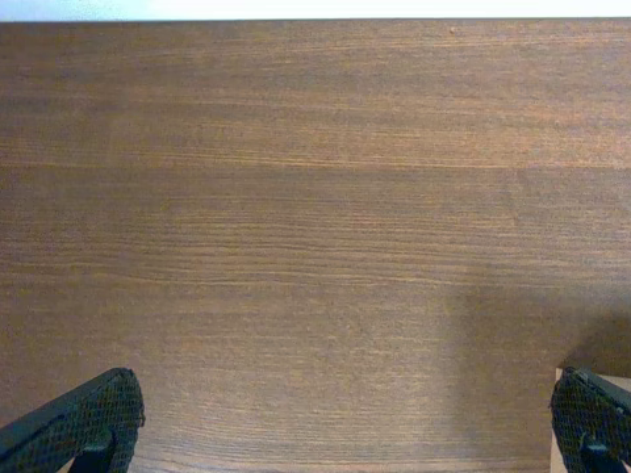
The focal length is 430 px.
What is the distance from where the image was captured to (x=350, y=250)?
1.198ft

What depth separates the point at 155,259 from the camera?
15.09 inches

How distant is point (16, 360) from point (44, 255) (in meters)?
0.09

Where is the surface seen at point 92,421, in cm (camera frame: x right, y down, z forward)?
(-4.1, 3.4, 8.2)

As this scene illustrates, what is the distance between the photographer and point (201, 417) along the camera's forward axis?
0.36 meters

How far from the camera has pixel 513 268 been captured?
0.35 meters

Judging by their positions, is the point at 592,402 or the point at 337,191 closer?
the point at 592,402

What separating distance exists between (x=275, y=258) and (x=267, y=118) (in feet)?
0.42

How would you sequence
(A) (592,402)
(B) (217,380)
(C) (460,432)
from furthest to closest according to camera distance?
(B) (217,380) → (C) (460,432) → (A) (592,402)

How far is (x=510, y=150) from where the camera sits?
36.4cm

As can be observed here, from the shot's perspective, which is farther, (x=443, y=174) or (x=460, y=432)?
(x=443, y=174)

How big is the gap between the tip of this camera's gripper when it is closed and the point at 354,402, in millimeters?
270

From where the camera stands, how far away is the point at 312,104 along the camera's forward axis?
0.39m

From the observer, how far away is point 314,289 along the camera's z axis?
363 millimetres

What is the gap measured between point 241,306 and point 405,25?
29.8 cm

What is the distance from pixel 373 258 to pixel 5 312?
323 mm

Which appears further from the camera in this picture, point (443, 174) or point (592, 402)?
point (443, 174)

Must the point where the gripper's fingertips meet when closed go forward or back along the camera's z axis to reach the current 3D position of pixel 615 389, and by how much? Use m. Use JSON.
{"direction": "back", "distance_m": 0.020}

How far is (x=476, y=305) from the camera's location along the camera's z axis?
1.132 ft

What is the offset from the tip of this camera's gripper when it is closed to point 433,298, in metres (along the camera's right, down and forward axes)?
(0.092, 0.018, 0.255)

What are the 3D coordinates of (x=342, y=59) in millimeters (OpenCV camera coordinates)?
(26, -165, 396)

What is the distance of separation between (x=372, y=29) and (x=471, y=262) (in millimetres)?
235

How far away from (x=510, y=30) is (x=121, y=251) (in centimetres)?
40.7

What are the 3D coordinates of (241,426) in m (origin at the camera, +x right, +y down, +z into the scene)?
(-0.060, 0.154, 0.351)

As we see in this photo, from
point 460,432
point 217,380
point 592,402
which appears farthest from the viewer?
point 217,380

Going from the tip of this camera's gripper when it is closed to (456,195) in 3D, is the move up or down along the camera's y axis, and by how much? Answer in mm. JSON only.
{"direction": "up", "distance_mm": 70}

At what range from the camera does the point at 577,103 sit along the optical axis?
364 millimetres
